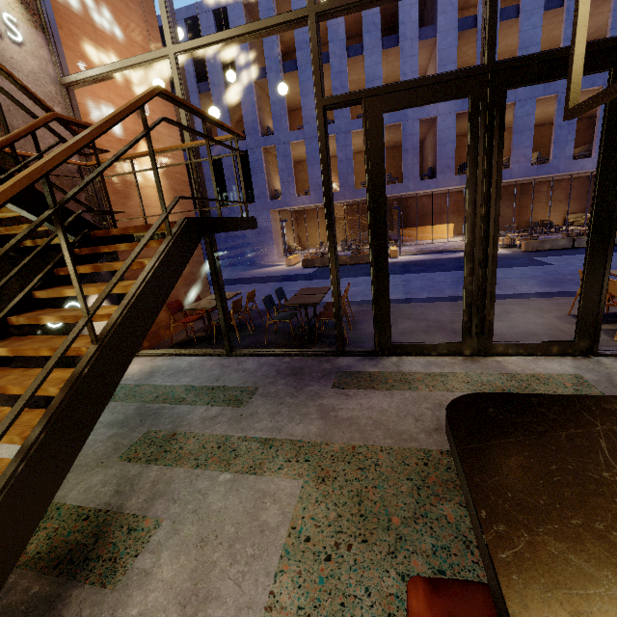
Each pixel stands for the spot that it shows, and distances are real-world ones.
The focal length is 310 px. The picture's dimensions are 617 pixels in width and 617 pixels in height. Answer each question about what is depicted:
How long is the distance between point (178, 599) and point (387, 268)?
398 centimetres

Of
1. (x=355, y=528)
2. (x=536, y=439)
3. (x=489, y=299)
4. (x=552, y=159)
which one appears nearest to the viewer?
(x=536, y=439)

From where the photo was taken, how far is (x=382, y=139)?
13.1ft

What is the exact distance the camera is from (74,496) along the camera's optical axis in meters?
2.76

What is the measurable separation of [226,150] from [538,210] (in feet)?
80.7

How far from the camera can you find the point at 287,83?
2086cm

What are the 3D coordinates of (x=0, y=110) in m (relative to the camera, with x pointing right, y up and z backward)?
(-2.85, 1.83, -2.86)

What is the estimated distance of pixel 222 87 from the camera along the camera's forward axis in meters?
20.2

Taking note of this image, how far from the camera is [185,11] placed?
19.3 m

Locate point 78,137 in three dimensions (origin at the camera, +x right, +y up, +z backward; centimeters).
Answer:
(-149, 111, -200)

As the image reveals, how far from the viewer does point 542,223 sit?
21.3m

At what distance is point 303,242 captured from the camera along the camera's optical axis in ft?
94.7

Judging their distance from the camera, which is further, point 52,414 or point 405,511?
point 405,511

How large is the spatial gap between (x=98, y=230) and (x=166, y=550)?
303cm

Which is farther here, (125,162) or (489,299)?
(125,162)

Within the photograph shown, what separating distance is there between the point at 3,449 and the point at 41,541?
6.15ft

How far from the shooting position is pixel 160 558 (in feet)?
7.00

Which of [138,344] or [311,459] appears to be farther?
[311,459]

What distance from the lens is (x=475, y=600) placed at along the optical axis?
0.98m

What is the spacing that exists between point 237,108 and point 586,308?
27.2 meters

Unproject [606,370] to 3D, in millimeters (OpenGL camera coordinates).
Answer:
(3652, -761, -3775)

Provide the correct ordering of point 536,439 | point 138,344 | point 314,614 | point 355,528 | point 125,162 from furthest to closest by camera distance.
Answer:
1. point 125,162
2. point 138,344
3. point 355,528
4. point 314,614
5. point 536,439

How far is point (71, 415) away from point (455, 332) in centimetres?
539
